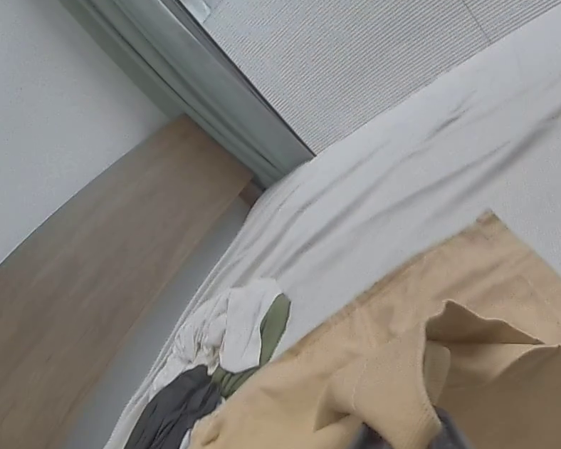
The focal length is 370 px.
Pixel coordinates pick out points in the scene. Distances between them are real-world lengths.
The Euclidean distance from point (x=164, y=16) to point (x=366, y=69) measures 0.77 m.
The camera's distance to point (x=396, y=97) is greater than its distance to point (x=422, y=97) by 0.28 m.
Measured from the camera, point (x=366, y=69) is 1.21 m away.
Seen from the camera, point (x=272, y=201) lies at a depth of 1.31 m.
The 3D distance between point (x=272, y=201) and point (x=396, y=97) comes to 0.57 m.
The distance separating point (x=344, y=16) and point (x=422, y=97) is roughly 0.46 m.
